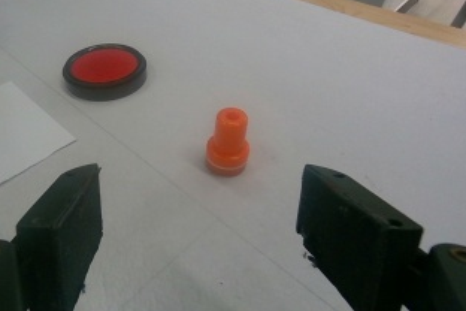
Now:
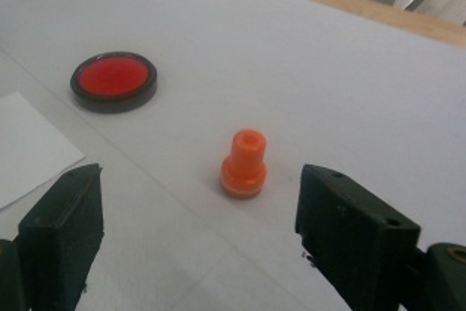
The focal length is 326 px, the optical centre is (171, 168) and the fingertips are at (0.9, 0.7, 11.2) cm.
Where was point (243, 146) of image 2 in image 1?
[226, 123]
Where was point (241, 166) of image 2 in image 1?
[224, 143]
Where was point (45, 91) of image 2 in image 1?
[38, 81]
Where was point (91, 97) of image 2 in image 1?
[83, 85]
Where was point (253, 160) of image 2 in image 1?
[235, 137]
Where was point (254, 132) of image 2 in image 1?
[237, 109]
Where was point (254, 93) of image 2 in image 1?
[240, 81]
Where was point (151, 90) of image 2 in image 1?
[141, 79]
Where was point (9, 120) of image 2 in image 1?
[2, 107]
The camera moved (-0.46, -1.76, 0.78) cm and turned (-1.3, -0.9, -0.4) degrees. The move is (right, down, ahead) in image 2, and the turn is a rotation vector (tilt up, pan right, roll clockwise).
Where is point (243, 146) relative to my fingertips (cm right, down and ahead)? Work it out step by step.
Match in image 1: (226, 123)
Lens distortion: small
With the camera's turn undone = (226, 123) rotated by (1.3, 0.9, 0.4) degrees = (232, 116)
Disparity in y = 116 - 146 = -30 px
Pixels from centre = 116 - 168 = -52 px
Depth = (focal length * move down - pixels from centre * move ahead) / disparity = (326 * (-1.76) - (-52) * 0.78) / (-30) = (-573.76 - (-40.56)) / (-30) = -533.2 / (-30) = 17.8 cm
Right of the camera = (x - centre x) * depth / focal length = (243 - 171) * 17.8 / 326 = 3.9 cm
Down from the camera = (y - centre y) * depth / focal length = (146 - 168) * 17.8 / 326 = -1.2 cm
Offset = (right, down, depth) - fingertips = (3.9, -1.2, 17.8) - (0.9, 0.7, 11.2) = (3.0, -1.9, 6.6) cm
Between the fingers? no
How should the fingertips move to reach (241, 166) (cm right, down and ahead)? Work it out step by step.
Match in image 1: (224, 143)
Lens distortion: small
With the camera's turn undone = (224, 143) rotated by (1.3, 0.9, 0.4) degrees = (230, 136)
Disparity in y = 136 - 166 = -30 px
Pixels from centre = 136 - 168 = -32 px
Depth = (focal length * move down - pixels from centre * move ahead) / disparity = (326 * (-1.76) - (-32) * 0.78) / (-30) = (-573.76 - (-24.96)) / (-30) = -548.8 / (-30) = 18.3 cm
Right of the camera = (x - centre x) * depth / focal length = (241 - 171) * 18.3 / 326 = 3.9 cm
Down from the camera = (y - centre y) * depth / focal length = (166 - 168) * 18.3 / 326 = -0.1 cm
Offset = (right, down, depth) - fingertips = (3.9, -0.1, 18.3) - (0.9, 0.7, 11.2) = (3.0, -0.8, 7.1) cm
Between the fingers? no
